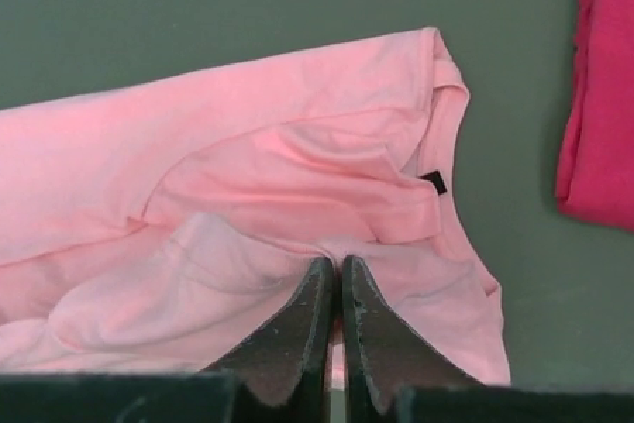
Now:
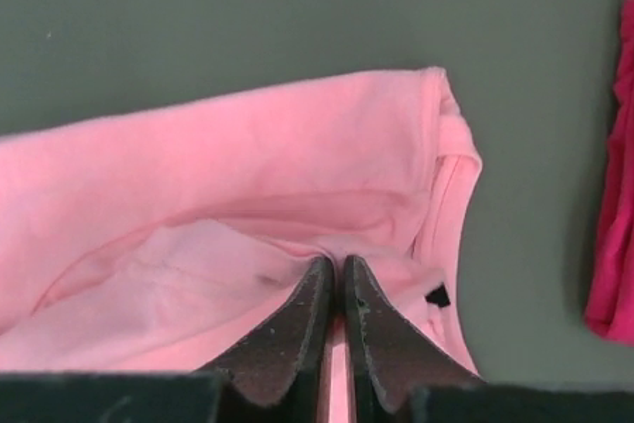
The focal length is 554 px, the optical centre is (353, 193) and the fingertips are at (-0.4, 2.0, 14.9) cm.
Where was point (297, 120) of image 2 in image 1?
[334, 66]
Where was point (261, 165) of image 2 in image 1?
[307, 97]
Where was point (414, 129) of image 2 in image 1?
[416, 67]
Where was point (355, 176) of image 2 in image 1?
[374, 101]
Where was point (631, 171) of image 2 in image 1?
[581, 89]
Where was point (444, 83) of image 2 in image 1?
[437, 38]
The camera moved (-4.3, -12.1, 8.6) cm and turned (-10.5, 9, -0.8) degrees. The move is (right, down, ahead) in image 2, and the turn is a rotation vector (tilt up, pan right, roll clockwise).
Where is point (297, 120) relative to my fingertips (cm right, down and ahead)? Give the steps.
Same point in image 1: (334, 66)
Lens distortion: small
Without the rotation = (334, 66) rotated by (10.5, -9, 0.8) degrees = (244, -52)
Parallax in y = -52 − 120 = -172 px
Pixels from centre = -52 − 193 = -245 px
Depth = (focal length × move down − pixels from centre × move ahead) ÷ parallax = (554 × (-12.1) − (-245) × 8.6) ÷ (-172) = (-6703.4 − (-2107)) ÷ (-172) = -4596.4 ÷ (-172) = 26.7 cm
Right of the camera = (x − centre x) × depth ÷ focal length = (297 − 353) × 26.7 ÷ 554 = -2.7 cm
Down from the camera = (y − centre y) × depth ÷ focal length = (120 − 193) × 26.7 ÷ 554 = -3.5 cm
From the fingertips = (right, down, depth) − fingertips = (-2.7, -3.5, 26.7) − (-0.4, 2.0, 14.9) = (-2.3, -5.5, 11.8) cm
If I closed now, would that point be between the fingertips? no
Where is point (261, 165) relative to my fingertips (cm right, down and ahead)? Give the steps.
Same point in image 1: (307, 97)
Lens distortion: small
Without the rotation = (307, 97) rotated by (10.5, -9, 0.8) degrees = (215, -18)
Parallax in y = -18 − 165 = -183 px
Pixels from centre = -18 − 193 = -211 px
Depth = (focal length × move down − pixels from centre × move ahead) ÷ parallax = (554 × (-12.1) − (-211) × 8.6) ÷ (-183) = (-6703.4 − (-1814.6)) ÷ (-183) = -4888.8 ÷ (-183) = 26.7 cm
Right of the camera = (x − centre x) × depth ÷ focal length = (261 − 353) × 26.7 ÷ 554 = -4.4 cm
Down from the camera = (y − centre y) × depth ÷ focal length = (165 − 193) × 26.7 ÷ 554 = -1.3 cm
From the fingertips = (right, down, depth) − fingertips = (-4.4, -1.3, 26.7) − (-0.4, 2.0, 14.9) = (-4.0, -3.3, 11.8) cm
If I closed now, would that point be between the fingertips? no
